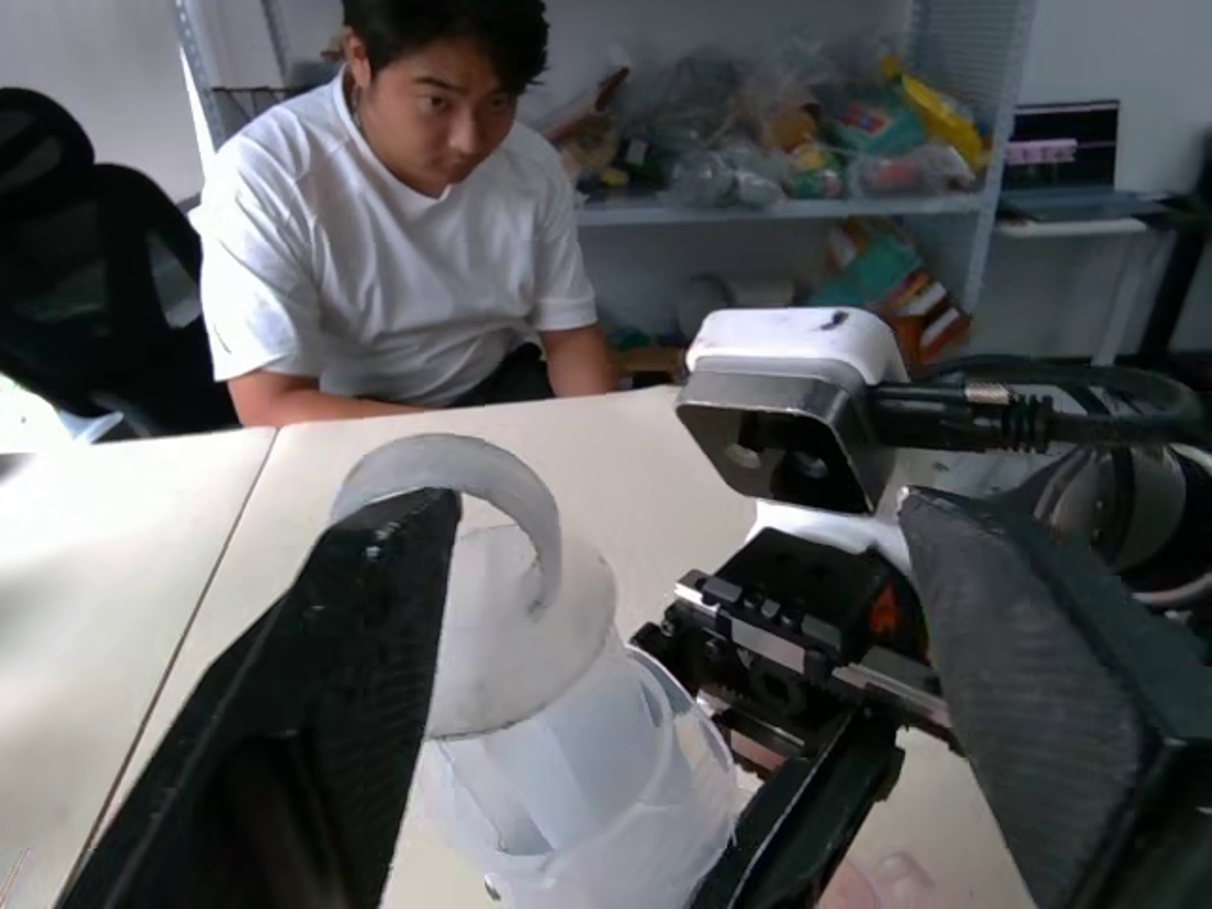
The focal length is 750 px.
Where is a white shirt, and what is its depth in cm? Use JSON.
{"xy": [355, 283], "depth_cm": 85.7}
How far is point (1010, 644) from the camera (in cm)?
7.4
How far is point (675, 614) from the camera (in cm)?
18.9
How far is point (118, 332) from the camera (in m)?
1.061
